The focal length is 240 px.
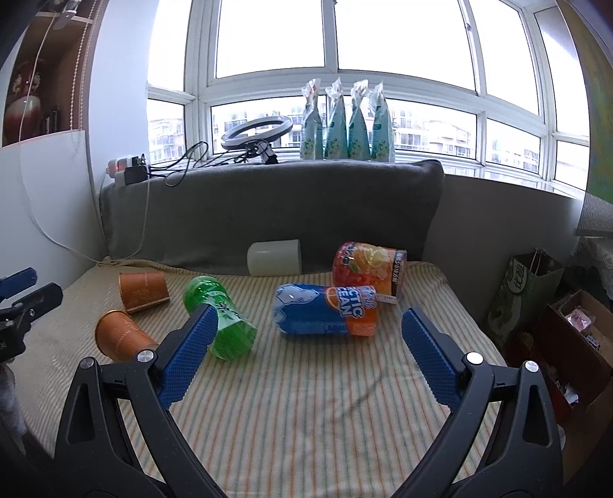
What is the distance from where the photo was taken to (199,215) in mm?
446

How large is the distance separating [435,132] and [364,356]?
1278 mm

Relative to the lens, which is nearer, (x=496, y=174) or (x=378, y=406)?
(x=378, y=406)

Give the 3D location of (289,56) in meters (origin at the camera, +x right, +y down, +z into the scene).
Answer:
(-0.095, -0.954, 0.931)

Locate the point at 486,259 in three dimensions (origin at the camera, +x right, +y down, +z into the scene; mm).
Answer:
(445, 42, 462)

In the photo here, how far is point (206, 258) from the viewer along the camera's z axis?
1.556 feet

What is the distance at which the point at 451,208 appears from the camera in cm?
42.4

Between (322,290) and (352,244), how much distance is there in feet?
0.319

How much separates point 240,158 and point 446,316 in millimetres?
507

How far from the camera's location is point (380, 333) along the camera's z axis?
280 millimetres

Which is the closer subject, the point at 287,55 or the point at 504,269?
the point at 504,269

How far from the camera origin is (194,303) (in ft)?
0.901

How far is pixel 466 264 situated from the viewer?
0.471m

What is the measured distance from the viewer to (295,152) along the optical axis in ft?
3.400

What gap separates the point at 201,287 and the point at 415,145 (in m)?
1.253

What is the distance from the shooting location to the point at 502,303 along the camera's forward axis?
469 millimetres

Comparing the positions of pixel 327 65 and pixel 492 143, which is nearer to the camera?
pixel 327 65

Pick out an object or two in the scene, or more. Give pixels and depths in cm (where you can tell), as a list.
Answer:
- green cup (220, 318)
- white cup (274, 256): 42.2 cm
- blue-and-orange cup (326, 314): 26.1 cm
- box (575, 344)
- green bag (525, 291)
- grey cushion (268, 207): 43.8 cm
